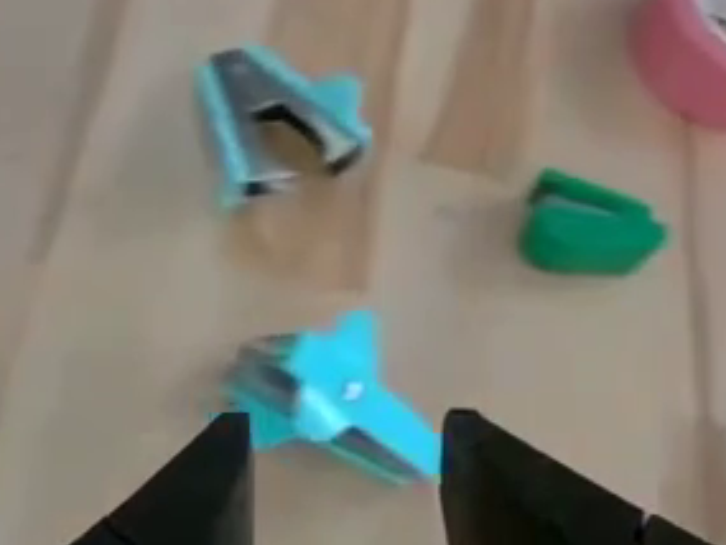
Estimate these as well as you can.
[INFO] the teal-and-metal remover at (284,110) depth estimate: 24 centimetres
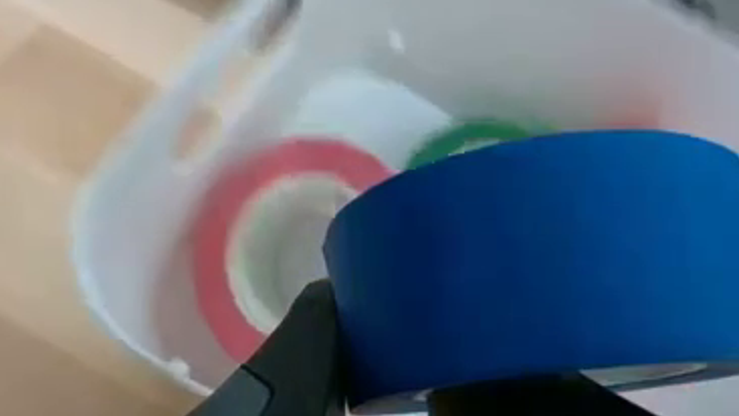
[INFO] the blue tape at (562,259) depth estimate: 7 centimetres
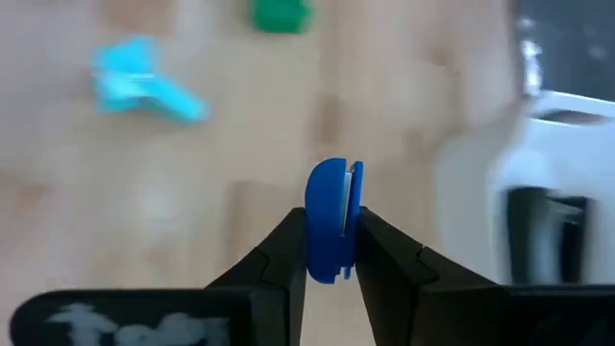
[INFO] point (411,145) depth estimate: 23 centimetres
